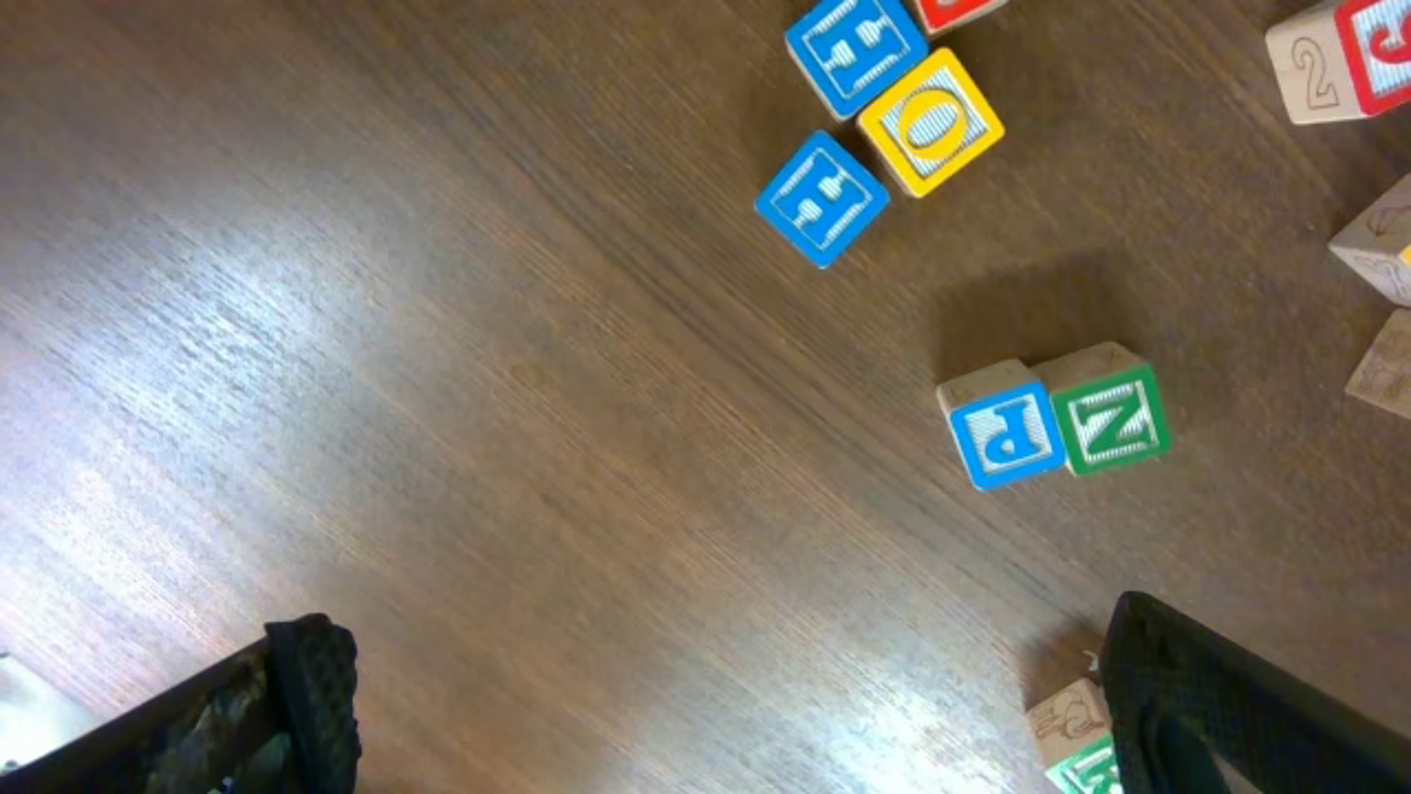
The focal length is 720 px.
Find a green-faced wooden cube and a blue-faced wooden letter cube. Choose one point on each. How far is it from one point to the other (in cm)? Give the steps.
Green-faced wooden cube: pixel (1099, 382), depth ≈ 21.8 cm
Blue-faced wooden letter cube: pixel (821, 201), depth ≈ 21.6 cm
Difference across the image ≈ 10.1 cm
Depth difference = 21.8 − 21.6 = 0.2 cm
Total distance = √(difference across the image² + depth difference²) = √(10.1² + 0.2²) = 10.1 cm
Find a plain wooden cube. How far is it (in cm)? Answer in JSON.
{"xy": [1370, 243], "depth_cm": 20.8}
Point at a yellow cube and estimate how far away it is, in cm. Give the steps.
Location: (929, 122)
Opposite edges: (899, 82), (963, 166)
Apparent size = √((963 − 899)² + (166 − 82)²) = 106 px
True size ≈ 3.0 cm
Distance = focal length × true size / apparent size = 720 × 3.0 / 106 = 20.4 cm
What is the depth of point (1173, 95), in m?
0.22
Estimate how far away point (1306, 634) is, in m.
0.26
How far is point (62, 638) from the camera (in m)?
0.37
